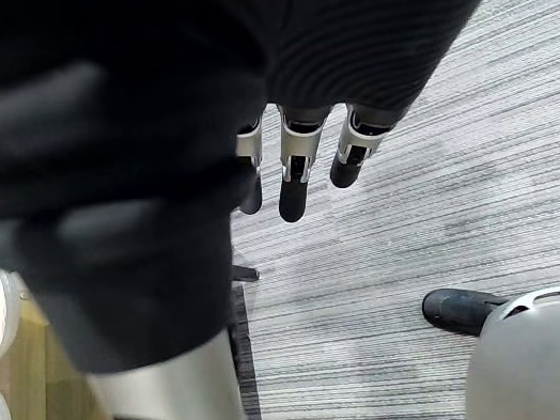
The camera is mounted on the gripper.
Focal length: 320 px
Operator: Depth ordering question: the surface at <317, 94> in front of the surface at <369, 229> relative to the camera? True or false?
Robot: true
Operator: Depth estimate for the surface at <457, 326>, please.
Robot: It's 46.5 cm away.
Operator: Are the camera and the surface at <221, 299> separated by more than 3 cm? True or false?
Robot: true
Operator: Where along the depth axis is the surface at <368, 279>, counting from the camera?
Robot: Close to 54.1 cm.
Operator: Depth to the surface at <314, 394>, please.
Robot: 53.9 cm.
Operator: Could you work out the distance between the surface at <457, 326> and the surface at <317, 94>?
Robot: 49.8 cm or so.
